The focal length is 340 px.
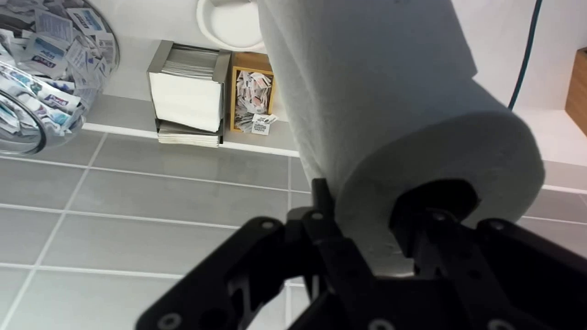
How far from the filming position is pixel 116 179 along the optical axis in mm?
659

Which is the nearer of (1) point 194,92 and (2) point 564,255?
(2) point 564,255

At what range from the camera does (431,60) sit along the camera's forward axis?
13.0 cm

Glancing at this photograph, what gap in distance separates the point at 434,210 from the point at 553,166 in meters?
1.045

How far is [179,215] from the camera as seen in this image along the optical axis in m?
0.637

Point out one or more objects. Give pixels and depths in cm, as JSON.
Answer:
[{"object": "hollow core", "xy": [442, 195], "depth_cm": 13.8}, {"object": "paper towel", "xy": [376, 101], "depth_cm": 12.7}]

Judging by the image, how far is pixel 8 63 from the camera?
19.15 inches

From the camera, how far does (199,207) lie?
2.156 ft

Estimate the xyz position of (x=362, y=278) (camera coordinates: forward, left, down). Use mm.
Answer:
(87, -17, 29)

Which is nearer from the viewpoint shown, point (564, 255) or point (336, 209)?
point (564, 255)

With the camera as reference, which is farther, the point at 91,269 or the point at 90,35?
the point at 90,35

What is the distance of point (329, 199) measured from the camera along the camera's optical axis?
0.144 metres

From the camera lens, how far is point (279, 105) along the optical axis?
0.787 meters

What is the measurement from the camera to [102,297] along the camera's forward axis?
0.523 m

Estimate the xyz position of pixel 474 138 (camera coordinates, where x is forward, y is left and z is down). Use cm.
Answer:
(12.2, -6.5, -1.0)

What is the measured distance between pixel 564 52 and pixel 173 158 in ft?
2.772

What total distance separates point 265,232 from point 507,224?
85mm

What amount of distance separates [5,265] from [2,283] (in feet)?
0.095
